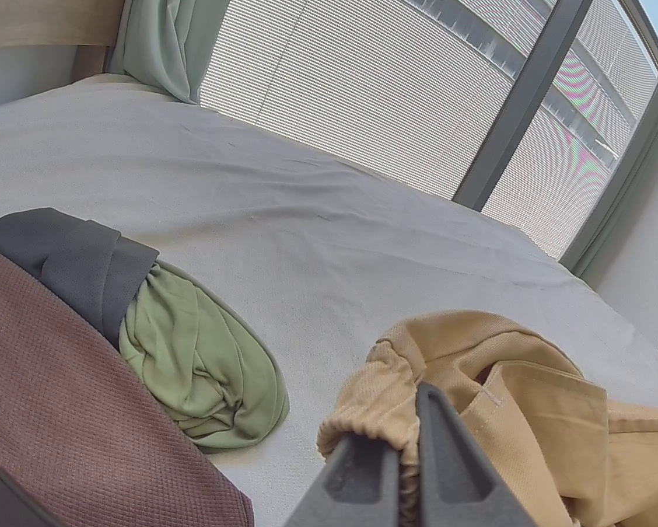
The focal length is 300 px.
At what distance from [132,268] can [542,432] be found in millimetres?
278

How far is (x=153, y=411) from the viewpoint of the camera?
0.16m

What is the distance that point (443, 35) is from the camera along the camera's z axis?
3.138 ft

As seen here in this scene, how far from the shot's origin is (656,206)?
1.16 m

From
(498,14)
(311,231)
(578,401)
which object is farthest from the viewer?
(498,14)

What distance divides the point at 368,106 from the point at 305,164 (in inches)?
19.43

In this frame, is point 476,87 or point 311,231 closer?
point 311,231

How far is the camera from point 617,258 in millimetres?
1401

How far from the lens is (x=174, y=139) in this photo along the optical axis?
56.4cm

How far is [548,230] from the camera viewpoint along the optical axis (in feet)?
5.14

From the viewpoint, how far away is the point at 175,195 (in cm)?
39.5

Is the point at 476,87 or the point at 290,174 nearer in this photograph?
the point at 290,174

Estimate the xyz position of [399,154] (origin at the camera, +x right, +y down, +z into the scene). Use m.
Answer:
(0.297, -0.473, 1.237)

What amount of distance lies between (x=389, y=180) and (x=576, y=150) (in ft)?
4.07

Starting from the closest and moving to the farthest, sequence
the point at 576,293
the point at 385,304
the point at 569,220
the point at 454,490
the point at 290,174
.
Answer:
the point at 454,490 < the point at 385,304 < the point at 290,174 < the point at 576,293 < the point at 569,220

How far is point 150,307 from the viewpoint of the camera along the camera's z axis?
0.20 meters

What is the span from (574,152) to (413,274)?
5.301 ft

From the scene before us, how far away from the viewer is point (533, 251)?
1.08 meters

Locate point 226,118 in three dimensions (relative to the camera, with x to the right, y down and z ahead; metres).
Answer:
(-0.344, -0.450, 0.905)

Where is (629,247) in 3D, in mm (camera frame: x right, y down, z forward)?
(1896, -55, 1330)

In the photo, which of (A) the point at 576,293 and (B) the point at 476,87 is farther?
(B) the point at 476,87

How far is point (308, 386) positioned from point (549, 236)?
6.443ft

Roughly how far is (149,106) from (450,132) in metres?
1.17
